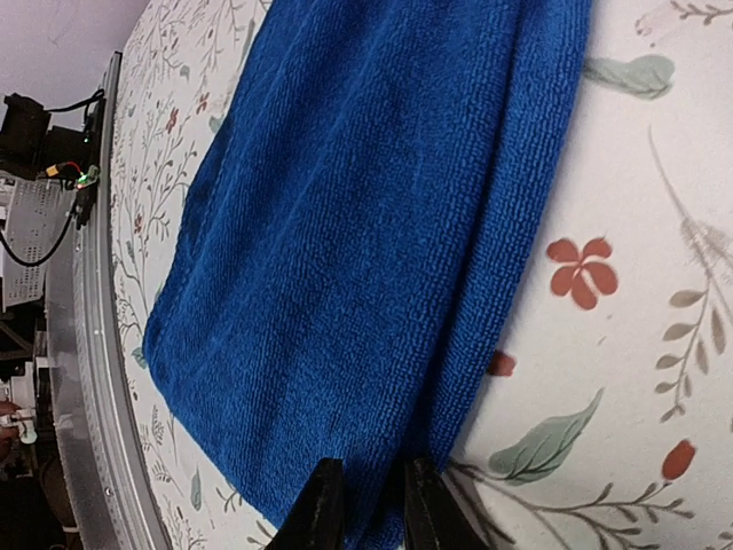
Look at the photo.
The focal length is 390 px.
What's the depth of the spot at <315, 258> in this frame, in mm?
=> It's roughly 110 mm from the lens.
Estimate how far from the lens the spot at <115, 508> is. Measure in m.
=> Roughly 0.269 m from the viewpoint.
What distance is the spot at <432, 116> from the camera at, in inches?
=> Roughly 3.7 in.
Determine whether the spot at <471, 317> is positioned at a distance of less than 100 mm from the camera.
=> yep
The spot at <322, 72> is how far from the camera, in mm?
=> Roughly 118 mm.
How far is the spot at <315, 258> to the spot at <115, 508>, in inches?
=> About 14.1 in.
